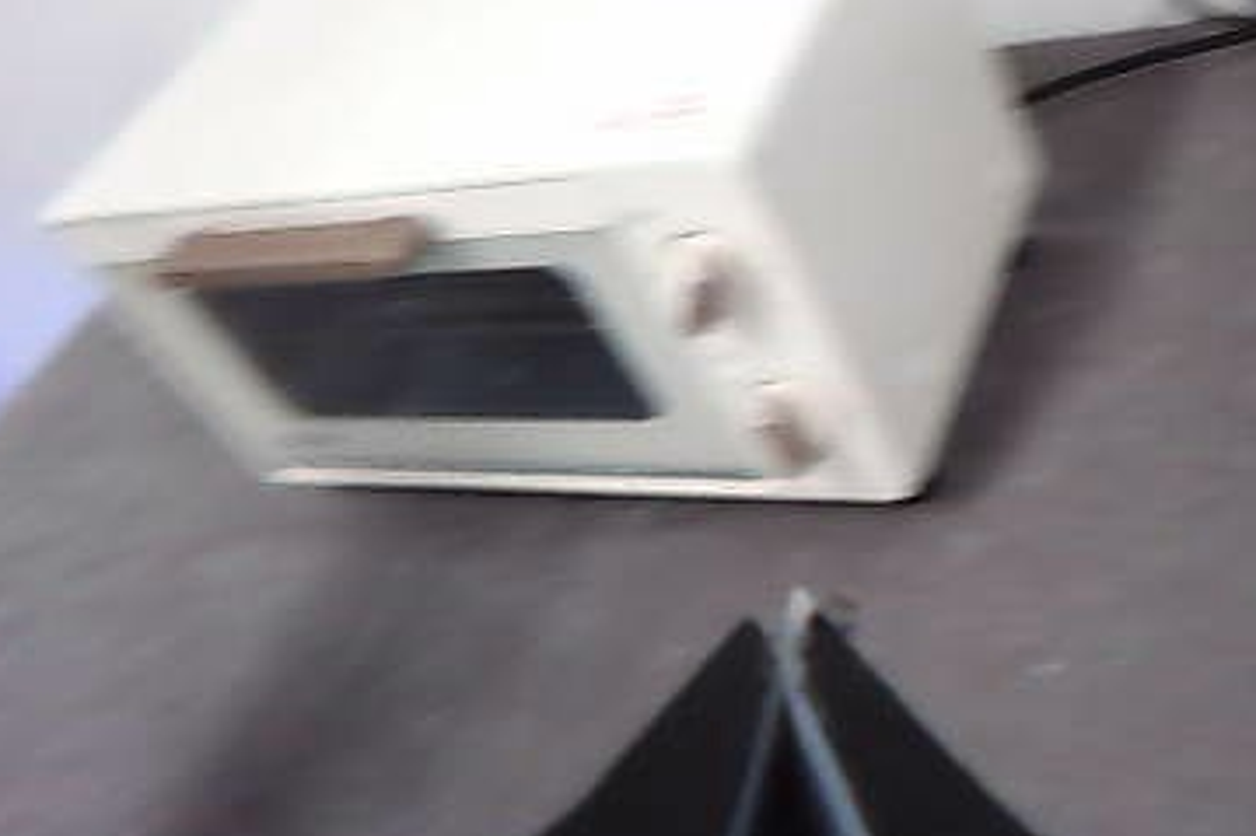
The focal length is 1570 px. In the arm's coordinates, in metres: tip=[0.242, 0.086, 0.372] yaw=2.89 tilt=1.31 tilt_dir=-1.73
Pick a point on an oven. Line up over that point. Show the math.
Oven: pixel (568, 183)
Where the gripper would land: below the image
Gap right in the image ≈ -0.127 m
Gap up in the image ≈ 0.373 m
Image right, in the arm's axes = (cos(yaw), sin(yaw)) = (cos(2.89), sin(2.89)) = (-0.969, 0.249)
Image up, in the arm's axes = (-sin(yaw), cos(yaw)) = (-0.249, -0.969)
Move = gap right × image right + gap up × image up = -0.127 × (-0.969, 0.249) + 0.373 × (-0.249, -0.969) = (0.030, -0.393) m
Target = tip + move = (0.242, 0.086) + (0.030, -0.393) = (0.272, -0.307) m
Length of the move = √(0.030² + (-0.393)²) = 0.394 m
Lined up before moving (within 0.02 m)? 0.394 ≥ 0.02, so no
